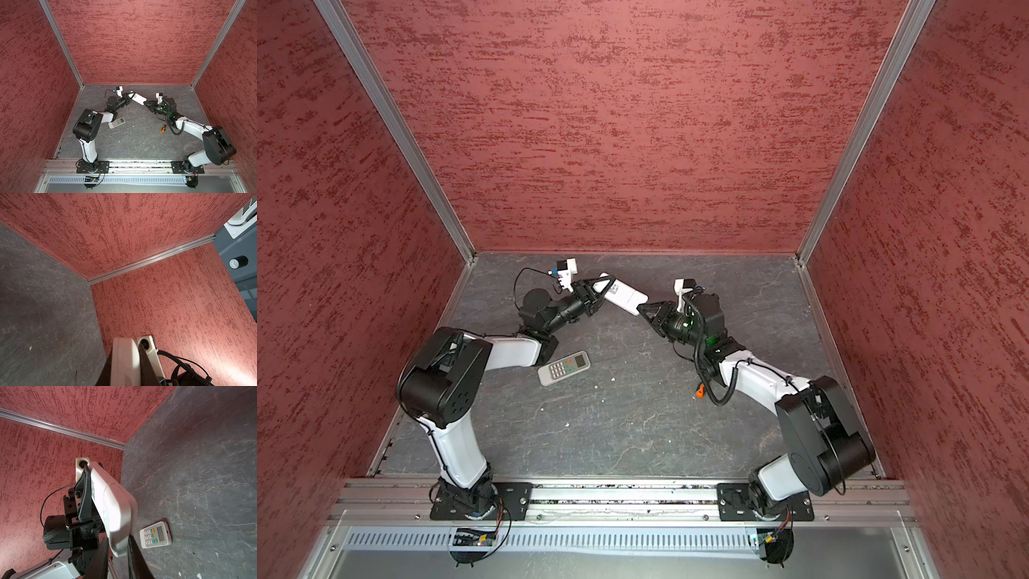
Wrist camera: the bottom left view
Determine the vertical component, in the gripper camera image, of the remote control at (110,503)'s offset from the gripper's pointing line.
up by 3.0 cm
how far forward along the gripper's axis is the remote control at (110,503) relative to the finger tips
approximately 1.2 cm
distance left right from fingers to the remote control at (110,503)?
left by 0.4 cm
